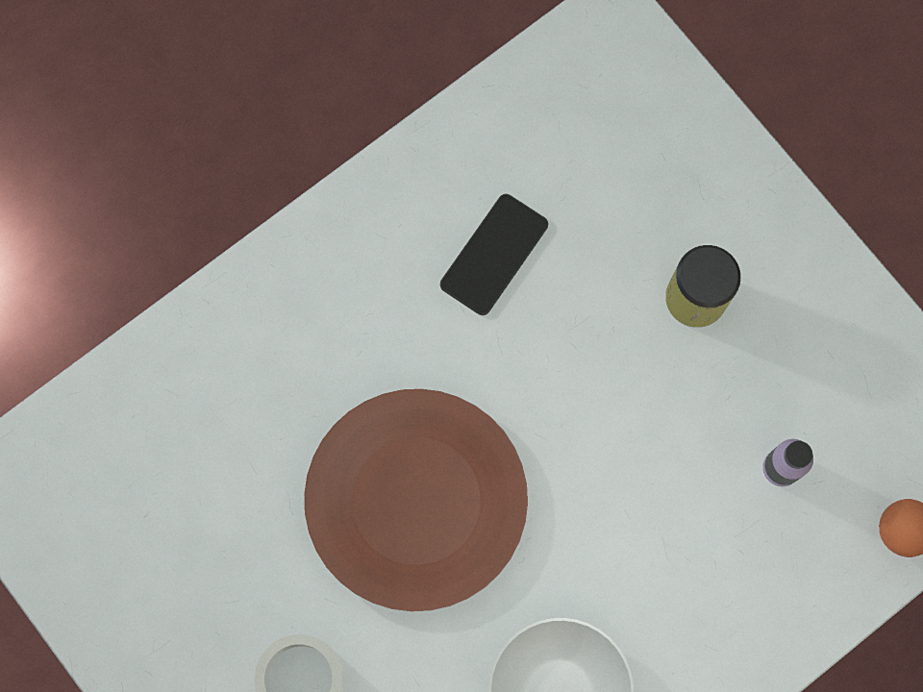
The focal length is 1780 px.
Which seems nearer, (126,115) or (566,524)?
(566,524)

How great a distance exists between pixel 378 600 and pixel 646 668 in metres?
0.32

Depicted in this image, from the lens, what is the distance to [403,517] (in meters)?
2.07

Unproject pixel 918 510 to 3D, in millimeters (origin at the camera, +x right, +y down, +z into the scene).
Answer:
(518, 187, 2021)

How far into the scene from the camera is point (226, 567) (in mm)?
2064

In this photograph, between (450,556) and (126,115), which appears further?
(126,115)

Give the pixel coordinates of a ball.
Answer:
[903, 528]

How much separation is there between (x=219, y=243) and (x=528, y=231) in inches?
40.10

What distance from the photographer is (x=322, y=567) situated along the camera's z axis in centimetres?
206.5

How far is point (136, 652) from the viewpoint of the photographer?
6.704 ft

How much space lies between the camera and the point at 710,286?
6.642 ft

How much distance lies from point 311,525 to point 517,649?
10.83 inches

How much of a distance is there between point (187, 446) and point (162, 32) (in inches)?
48.59

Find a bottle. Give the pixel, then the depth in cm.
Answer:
[787, 462], 199.2 cm

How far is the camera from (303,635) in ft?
6.57

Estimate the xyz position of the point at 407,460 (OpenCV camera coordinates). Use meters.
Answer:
(-0.064, 0.134, 2.088)

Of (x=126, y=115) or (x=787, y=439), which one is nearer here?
(x=787, y=439)

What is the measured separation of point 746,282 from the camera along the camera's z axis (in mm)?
2140

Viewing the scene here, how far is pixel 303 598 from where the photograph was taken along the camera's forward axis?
2.06m
